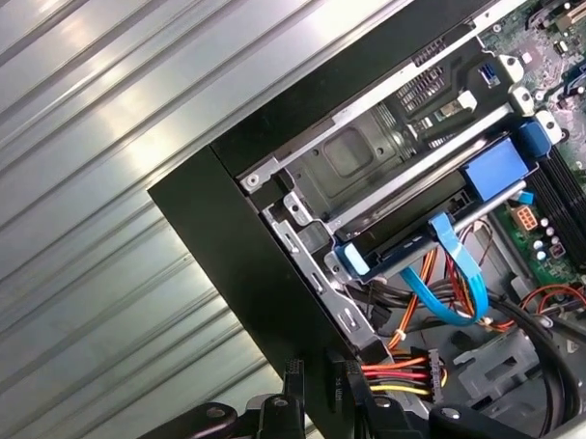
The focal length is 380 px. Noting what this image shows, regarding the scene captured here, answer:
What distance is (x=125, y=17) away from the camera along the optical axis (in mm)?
338

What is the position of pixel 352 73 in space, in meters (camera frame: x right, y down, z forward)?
(0.026, -0.064, 0.167)

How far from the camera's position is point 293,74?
338 millimetres

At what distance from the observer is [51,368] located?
1.184ft

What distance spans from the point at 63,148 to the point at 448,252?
1.111 ft

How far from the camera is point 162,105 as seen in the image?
344 mm

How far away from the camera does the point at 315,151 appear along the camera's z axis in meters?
0.341

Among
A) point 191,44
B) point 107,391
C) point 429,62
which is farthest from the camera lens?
point 107,391

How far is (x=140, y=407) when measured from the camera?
1.185 feet

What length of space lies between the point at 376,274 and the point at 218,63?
244 mm

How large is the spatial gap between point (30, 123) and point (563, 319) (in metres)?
0.487

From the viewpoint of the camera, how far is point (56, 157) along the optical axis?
349mm

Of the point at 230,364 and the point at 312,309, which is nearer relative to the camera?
the point at 312,309

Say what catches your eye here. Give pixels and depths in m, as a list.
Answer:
- disk [414,237]: 0.192 m

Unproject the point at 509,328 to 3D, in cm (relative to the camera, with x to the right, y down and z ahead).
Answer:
(16.9, 8.5, 29.1)

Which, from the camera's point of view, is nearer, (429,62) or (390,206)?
(429,62)

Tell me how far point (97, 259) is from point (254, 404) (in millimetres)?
298

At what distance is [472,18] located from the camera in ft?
0.557
